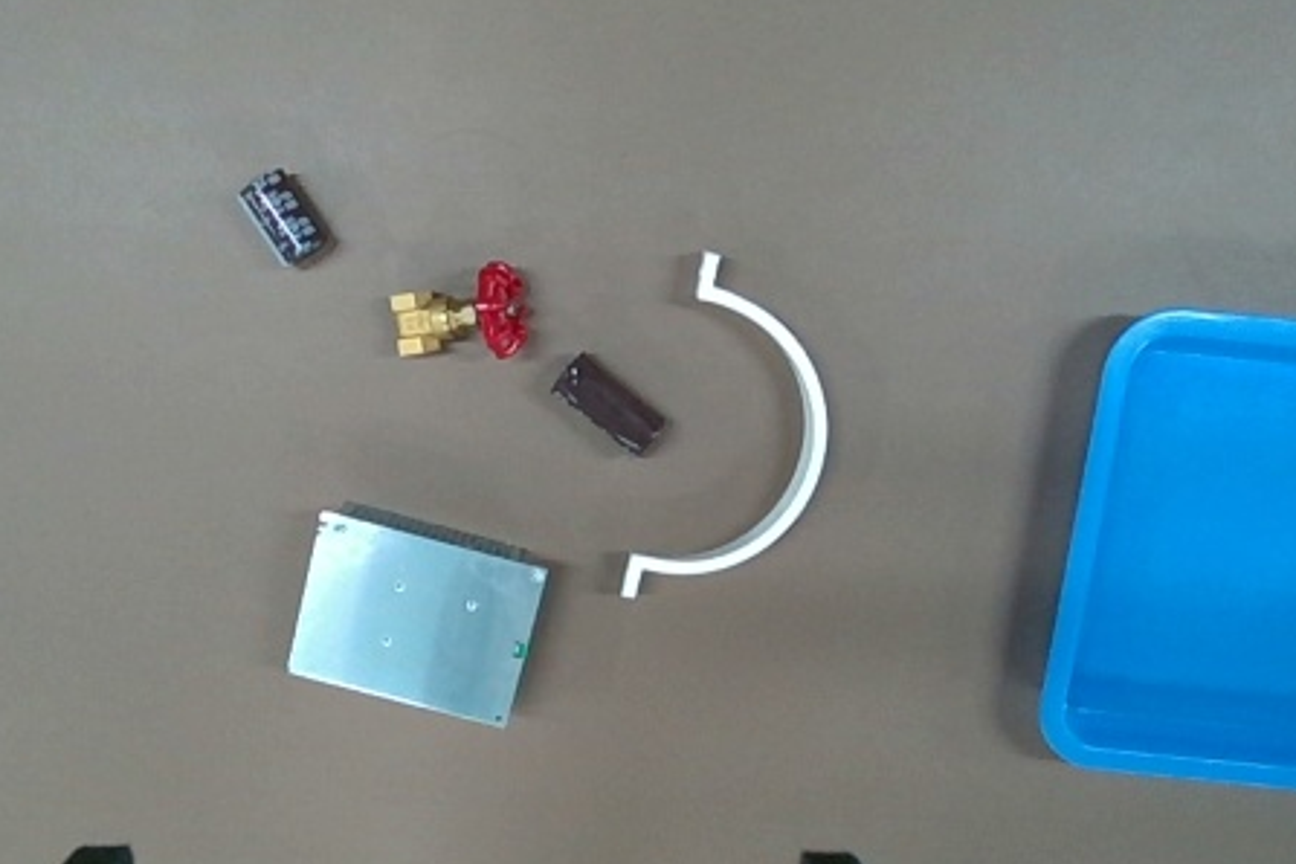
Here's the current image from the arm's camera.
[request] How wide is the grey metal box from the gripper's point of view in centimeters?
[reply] 12.9 centimetres
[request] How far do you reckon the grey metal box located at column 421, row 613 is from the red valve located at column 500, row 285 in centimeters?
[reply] 18.7 centimetres
